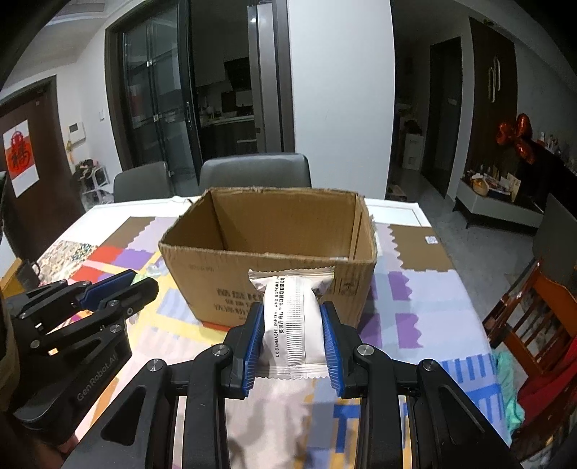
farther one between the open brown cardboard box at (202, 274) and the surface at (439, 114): surface at (439, 114)
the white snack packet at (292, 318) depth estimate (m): 0.10
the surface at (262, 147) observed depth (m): 1.54
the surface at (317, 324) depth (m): 0.10
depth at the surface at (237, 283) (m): 0.23
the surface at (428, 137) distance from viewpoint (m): 2.49
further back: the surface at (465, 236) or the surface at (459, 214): surface at (459, 214)
